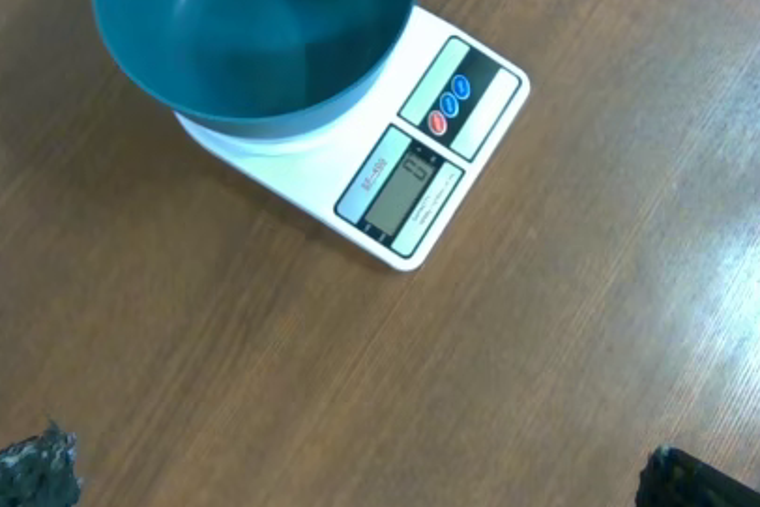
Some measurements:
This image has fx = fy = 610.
- TCP centering move for the bowl near (251, 17): 7.1 centimetres to the left, 4.2 centimetres up.
- the scale near (433, 159) along-axis distance ahead of gripper: 29.6 centimetres.
- the scale near (433, 159) sideways distance from gripper: 4.2 centimetres to the right.
